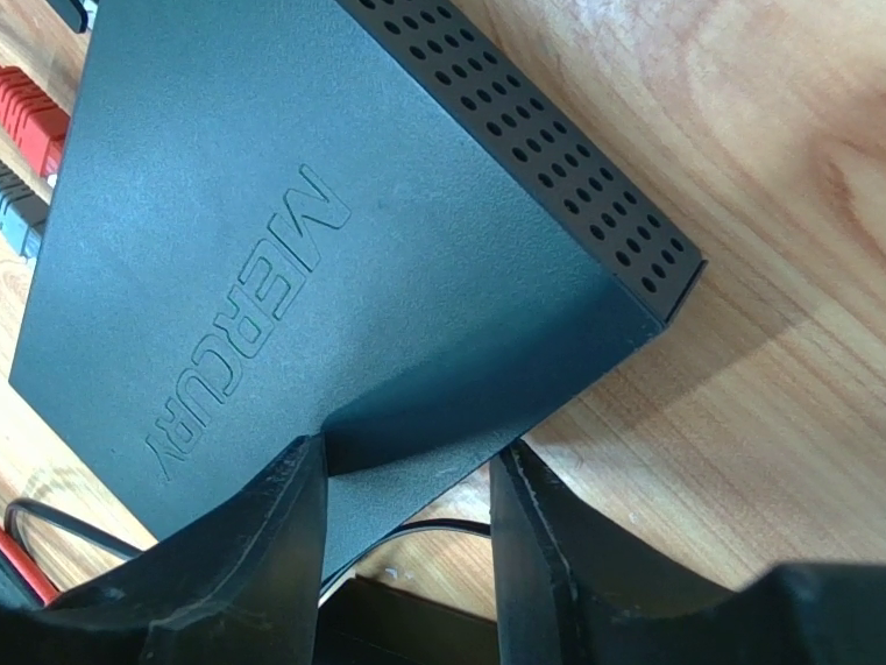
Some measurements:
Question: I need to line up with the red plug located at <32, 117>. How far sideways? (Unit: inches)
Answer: left by 3.2

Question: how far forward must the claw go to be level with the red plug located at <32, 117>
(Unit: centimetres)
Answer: 6.3

